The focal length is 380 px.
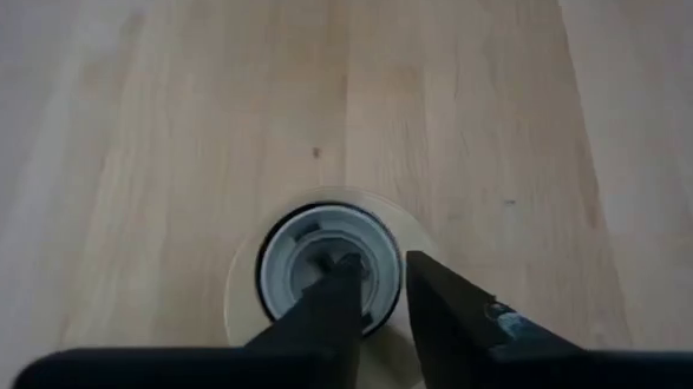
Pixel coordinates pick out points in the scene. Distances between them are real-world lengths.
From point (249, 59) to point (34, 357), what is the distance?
0.181 meters

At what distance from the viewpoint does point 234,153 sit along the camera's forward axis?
20.1 cm

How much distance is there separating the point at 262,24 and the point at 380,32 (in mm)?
71

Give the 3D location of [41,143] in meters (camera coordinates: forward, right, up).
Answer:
(0.206, -0.166, 0.028)

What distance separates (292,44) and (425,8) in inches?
3.28

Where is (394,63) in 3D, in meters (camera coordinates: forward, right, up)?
(0.219, 0.027, 0.075)

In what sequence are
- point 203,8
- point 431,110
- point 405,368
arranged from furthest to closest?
point 203,8, point 431,110, point 405,368

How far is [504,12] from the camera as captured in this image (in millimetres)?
230

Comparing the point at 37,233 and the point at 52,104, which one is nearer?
the point at 37,233

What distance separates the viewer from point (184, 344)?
0.169 meters

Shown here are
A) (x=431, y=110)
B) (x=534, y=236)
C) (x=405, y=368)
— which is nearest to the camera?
(x=405, y=368)

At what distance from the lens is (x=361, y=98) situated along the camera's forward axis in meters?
0.211

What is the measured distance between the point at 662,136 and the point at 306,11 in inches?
8.24

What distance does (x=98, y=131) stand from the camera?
208 millimetres

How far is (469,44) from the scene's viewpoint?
0.222 meters

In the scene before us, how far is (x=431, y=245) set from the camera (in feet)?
0.595

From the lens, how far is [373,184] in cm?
19.3

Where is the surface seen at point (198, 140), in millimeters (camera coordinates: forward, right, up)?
(204, -79, 29)

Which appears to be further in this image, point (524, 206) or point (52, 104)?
point (52, 104)

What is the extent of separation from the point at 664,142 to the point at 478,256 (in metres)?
0.119

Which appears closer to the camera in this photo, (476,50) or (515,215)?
(515,215)

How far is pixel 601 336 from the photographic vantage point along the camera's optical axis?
0.543 ft

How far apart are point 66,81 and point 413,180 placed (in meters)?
0.206
